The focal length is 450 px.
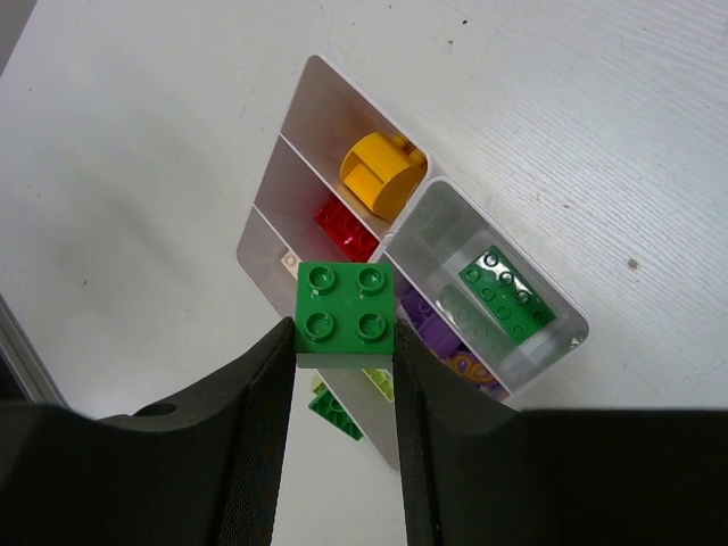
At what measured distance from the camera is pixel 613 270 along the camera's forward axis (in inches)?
11.34

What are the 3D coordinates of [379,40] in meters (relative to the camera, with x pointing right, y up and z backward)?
(0.012, 0.195, -0.360)

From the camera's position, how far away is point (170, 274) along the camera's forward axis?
0.445 m

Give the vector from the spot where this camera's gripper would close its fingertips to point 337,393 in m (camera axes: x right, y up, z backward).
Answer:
(-0.011, -0.057, -0.141)

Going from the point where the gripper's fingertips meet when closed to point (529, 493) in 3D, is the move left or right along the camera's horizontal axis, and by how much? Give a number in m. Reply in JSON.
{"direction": "right", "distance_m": 0.021}

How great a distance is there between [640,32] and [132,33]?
485mm

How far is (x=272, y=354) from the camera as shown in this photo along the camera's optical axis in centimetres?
10.9

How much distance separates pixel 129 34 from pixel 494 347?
507 mm

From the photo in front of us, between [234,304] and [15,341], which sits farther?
[15,341]

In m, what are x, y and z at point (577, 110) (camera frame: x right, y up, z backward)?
(0.144, 0.114, -0.299)

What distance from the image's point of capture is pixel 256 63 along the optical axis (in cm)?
41.0

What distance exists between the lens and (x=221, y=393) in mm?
85

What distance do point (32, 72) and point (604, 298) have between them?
26.98 inches

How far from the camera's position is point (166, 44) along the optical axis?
0.458 m

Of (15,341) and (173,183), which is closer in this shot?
(173,183)

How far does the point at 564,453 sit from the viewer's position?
33 millimetres

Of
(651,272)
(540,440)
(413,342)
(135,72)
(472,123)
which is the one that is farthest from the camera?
(135,72)

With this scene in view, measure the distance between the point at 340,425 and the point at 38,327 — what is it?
0.430 metres

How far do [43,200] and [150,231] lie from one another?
7.44 inches

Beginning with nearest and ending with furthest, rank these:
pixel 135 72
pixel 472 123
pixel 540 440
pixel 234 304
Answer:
pixel 540 440, pixel 472 123, pixel 234 304, pixel 135 72

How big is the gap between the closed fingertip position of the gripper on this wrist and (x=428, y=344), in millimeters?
143

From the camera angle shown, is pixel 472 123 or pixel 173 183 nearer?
pixel 472 123

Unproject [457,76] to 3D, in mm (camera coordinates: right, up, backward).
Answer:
(70, 153, -333)

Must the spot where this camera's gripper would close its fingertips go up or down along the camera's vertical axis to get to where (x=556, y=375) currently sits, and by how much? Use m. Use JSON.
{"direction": "down", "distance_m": 0.048}

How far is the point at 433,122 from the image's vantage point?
340mm

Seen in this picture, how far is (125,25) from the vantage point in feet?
1.587

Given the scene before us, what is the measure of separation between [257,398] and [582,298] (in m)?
0.265
